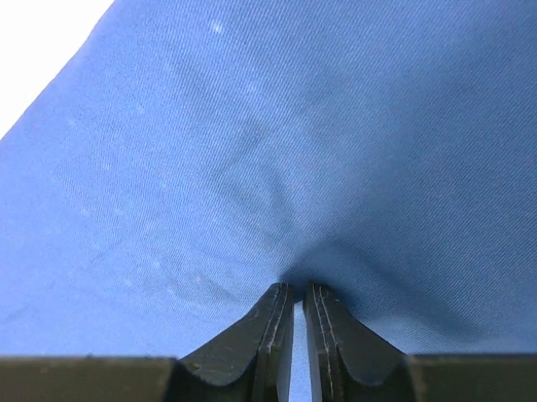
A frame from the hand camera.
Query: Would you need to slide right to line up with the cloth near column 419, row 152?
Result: yes
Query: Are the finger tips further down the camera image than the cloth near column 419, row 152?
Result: yes
